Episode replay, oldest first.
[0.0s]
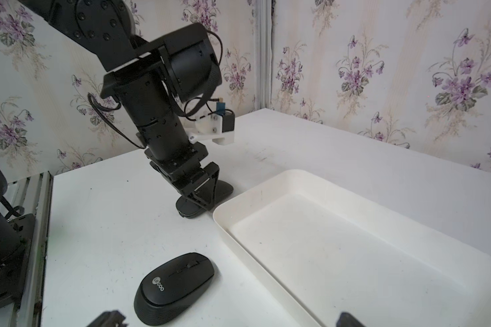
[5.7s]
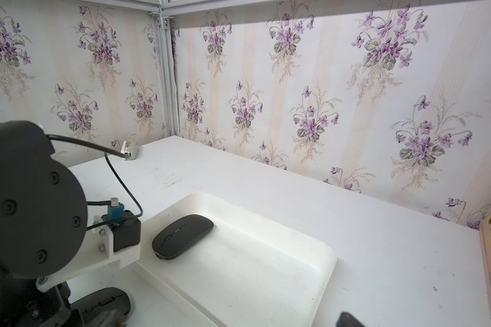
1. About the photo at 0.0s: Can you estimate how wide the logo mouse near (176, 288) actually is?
It's about 5.9 cm across.
